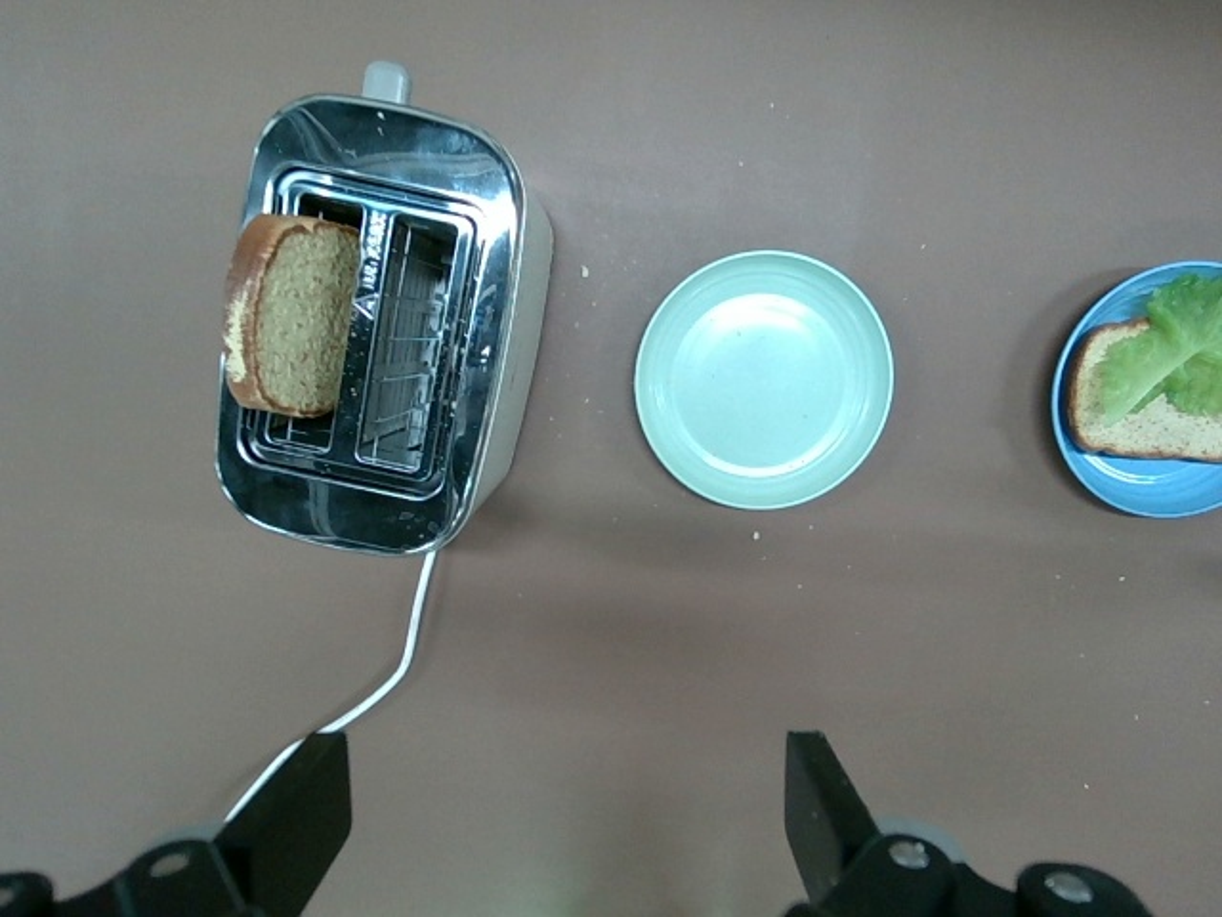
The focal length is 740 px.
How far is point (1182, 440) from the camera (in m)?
0.579
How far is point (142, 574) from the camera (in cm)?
62.2
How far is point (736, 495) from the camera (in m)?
0.592
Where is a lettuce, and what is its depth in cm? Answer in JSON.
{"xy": [1173, 362], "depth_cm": 55.9}
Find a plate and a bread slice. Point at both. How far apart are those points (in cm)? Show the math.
Plate: at (766, 373), depth ≈ 58.5 cm
Bread slice: at (291, 285), depth ≈ 37.5 cm
Gap in the image plane ≈ 28.5 cm
Depth gap = 58.5 - 37.5 = 21.0 cm
Straight-line distance = √(gap in the image plane² + depth gap²) = √(28.5² + 21.0²) = 35.4 cm
